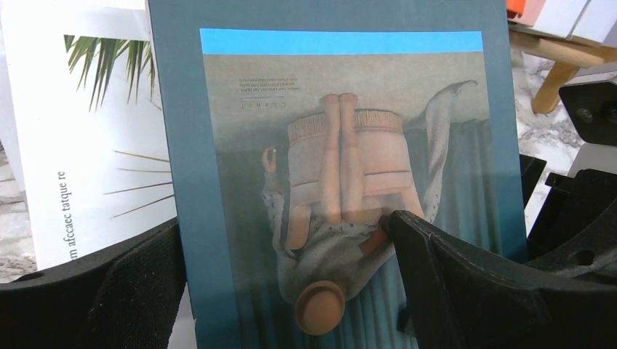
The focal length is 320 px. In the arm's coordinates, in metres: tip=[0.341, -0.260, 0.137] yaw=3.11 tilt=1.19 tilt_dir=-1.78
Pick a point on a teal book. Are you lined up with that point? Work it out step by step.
Teal book: pixel (337, 99)
Going straight down, the gripper lands at: (295, 217)
Gap right in the picture ≈ 0.008 m
Gap up in the picture ≈ 0.050 m
Picture right, in the arm's axes = (cos(yaw), sin(yaw)) = (cos(3.11), sin(3.11)) = (-1.000, 0.032)
Picture up, in the arm's axes = (-sin(yaw), cos(yaw)) = (-0.032, -1.000)
Move = gap right · picture right + gap up · picture up = 0.008 · (-1.000, 0.032) + 0.050 · (-0.032, -1.000) = (-0.010, -0.050) m
New position = tip + move = (0.341, -0.260) + (-0.010, -0.050) = (0.331, -0.310) m
Length of the move = √((-0.010)² + (-0.050)²) = 0.051 m
Lined up (within 0.02 m)? 0.051 ≥ 0.02, so no
